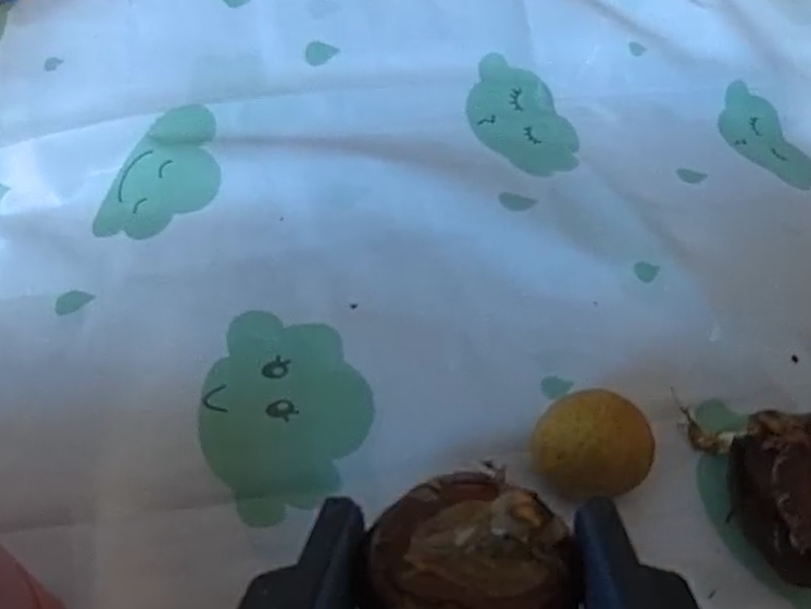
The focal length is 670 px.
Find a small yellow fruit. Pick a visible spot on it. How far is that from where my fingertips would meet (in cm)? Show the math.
Where the fingertips would meet: at (467, 521), depth ≈ 13.1 cm
Small yellow fruit: at (593, 446), depth ≈ 13.9 cm
Ahead = object depth − fingertip depth = 13.9 − 13.1 = 0.8 cm
Right of the fingertips ≈ 2.7 cm
Down from the fingertips ≈ -1.4 cm
Distance = √(ahead² + right² + down²) = √(0.8² + 2.7² + (-1.4)²) = 3.1 cm
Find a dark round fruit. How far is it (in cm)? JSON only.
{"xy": [472, 573], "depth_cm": 9.8}
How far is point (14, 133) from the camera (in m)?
0.214
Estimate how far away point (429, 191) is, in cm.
22.2
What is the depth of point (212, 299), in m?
0.186
